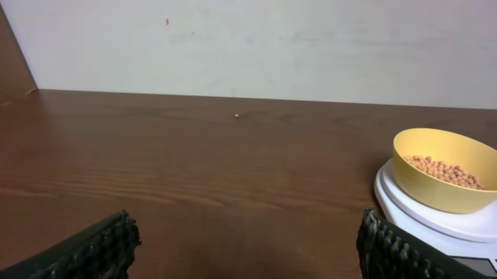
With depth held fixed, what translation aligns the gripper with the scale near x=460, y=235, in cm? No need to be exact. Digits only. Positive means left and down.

-21, 13

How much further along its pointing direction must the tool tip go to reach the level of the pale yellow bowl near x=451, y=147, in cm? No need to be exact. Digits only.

21

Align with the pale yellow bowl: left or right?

right

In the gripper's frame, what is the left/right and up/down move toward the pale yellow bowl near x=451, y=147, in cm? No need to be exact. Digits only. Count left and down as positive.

-26, 8

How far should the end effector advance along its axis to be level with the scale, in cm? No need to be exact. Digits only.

12

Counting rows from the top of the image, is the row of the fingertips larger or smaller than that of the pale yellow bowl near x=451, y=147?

larger

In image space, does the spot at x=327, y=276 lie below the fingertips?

yes

